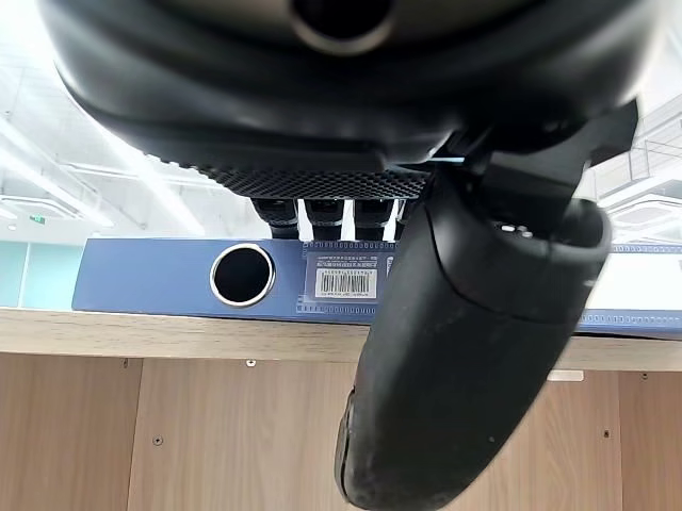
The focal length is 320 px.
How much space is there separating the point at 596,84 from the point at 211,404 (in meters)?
0.42

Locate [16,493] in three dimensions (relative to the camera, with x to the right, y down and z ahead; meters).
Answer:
(-0.223, 0.147, 0.204)

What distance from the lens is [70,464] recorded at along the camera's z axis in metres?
0.26

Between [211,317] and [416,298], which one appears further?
[211,317]

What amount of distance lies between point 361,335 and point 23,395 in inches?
9.49

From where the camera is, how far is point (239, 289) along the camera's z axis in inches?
5.81

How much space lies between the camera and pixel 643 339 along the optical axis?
16.4 centimetres

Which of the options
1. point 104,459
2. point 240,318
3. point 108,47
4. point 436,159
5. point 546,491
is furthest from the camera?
point 546,491

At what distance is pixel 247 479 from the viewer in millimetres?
366

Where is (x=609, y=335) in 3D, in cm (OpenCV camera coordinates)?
(12.7, 3.4, 16.4)

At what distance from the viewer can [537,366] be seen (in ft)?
0.20

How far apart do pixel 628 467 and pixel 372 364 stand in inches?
18.90

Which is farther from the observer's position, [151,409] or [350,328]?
[151,409]

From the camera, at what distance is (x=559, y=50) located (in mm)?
42

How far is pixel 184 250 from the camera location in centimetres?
15.1

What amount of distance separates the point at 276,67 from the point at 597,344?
0.629 ft

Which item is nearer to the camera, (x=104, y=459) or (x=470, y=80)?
(x=470, y=80)

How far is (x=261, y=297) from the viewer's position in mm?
141

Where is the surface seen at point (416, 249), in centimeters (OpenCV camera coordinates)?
(1.1, -0.4, 6.2)

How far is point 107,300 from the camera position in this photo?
147 mm

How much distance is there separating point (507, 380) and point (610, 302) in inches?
3.97

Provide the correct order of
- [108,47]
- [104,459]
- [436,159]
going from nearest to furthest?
[108,47]
[436,159]
[104,459]

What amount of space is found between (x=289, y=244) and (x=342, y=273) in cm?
2.8
